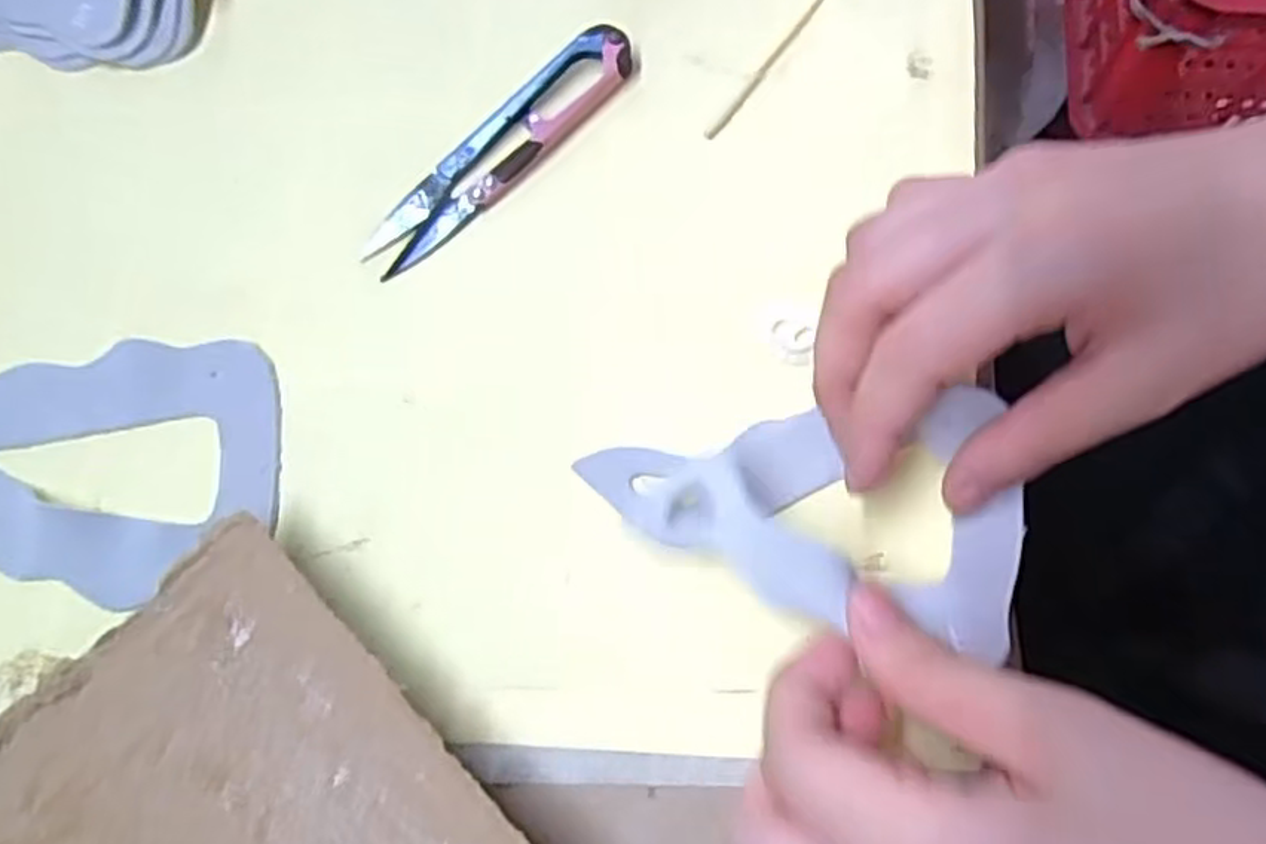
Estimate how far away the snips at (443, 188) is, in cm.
28.9
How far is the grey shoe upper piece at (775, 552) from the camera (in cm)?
25.1
